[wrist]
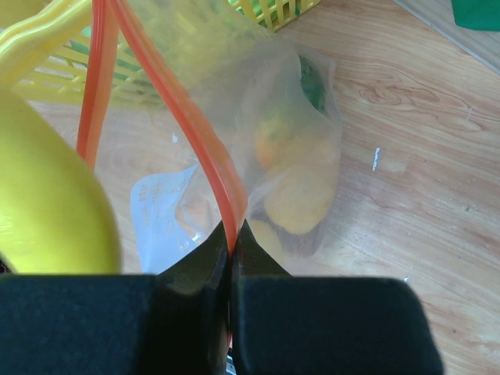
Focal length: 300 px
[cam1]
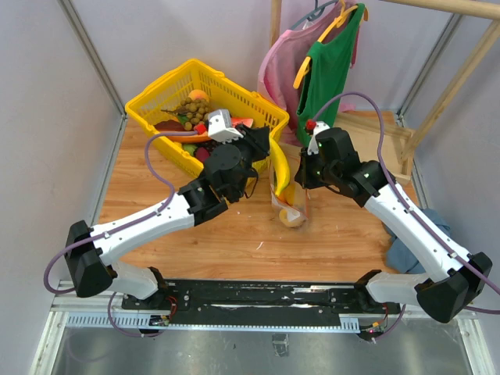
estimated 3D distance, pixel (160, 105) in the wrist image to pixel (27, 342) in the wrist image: 40.9 cm.
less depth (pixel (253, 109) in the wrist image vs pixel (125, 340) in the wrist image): Pixel (125, 340) in the wrist image.
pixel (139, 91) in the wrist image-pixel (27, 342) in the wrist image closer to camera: Pixel (27, 342) in the wrist image.
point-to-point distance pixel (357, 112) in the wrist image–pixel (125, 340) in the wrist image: 36.0 cm.
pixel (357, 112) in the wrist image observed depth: 34.7 cm.
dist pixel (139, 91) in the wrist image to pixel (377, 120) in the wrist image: 28.9 cm.
